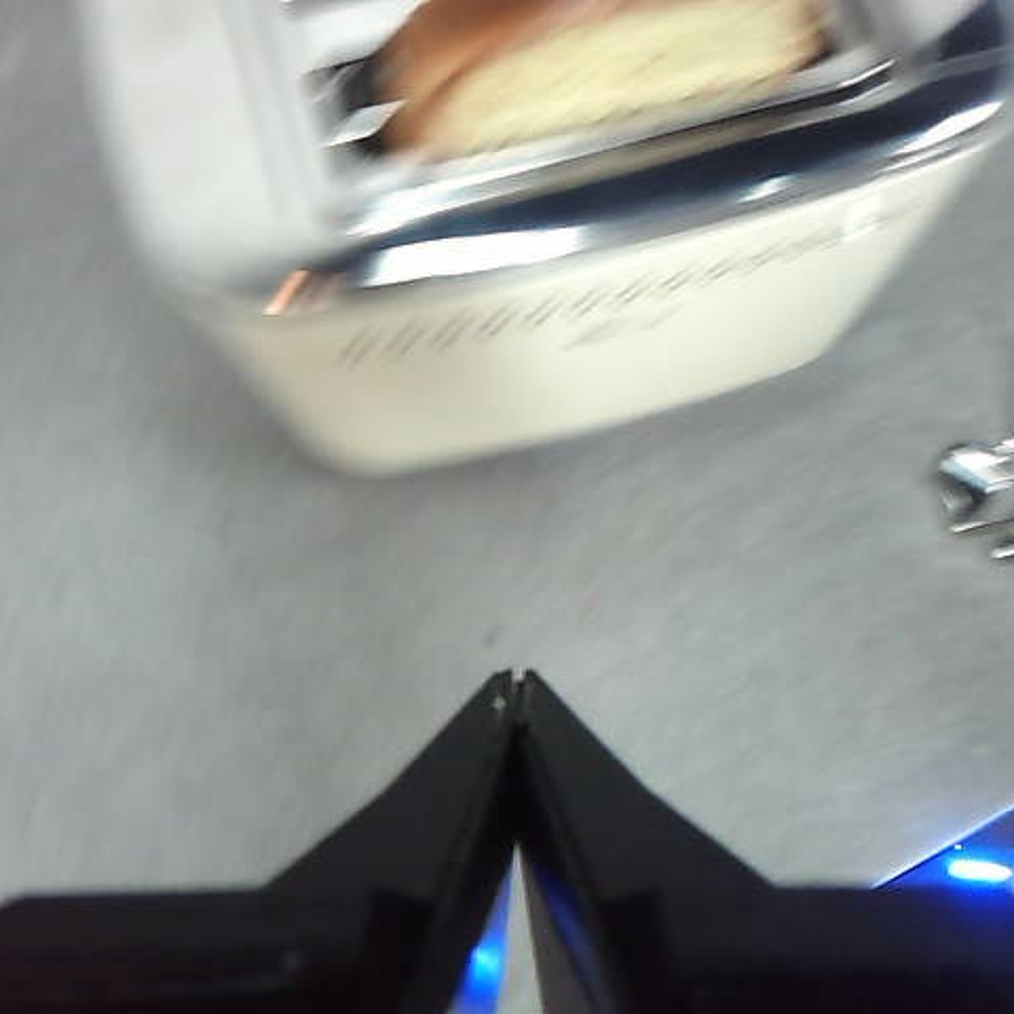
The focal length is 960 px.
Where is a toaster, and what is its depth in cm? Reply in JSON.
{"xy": [421, 311], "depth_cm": 25.3}
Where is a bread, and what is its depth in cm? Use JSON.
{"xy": [486, 74], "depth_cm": 22.0}
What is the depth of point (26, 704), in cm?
39.3
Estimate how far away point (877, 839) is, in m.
0.38
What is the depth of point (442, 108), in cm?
22.5
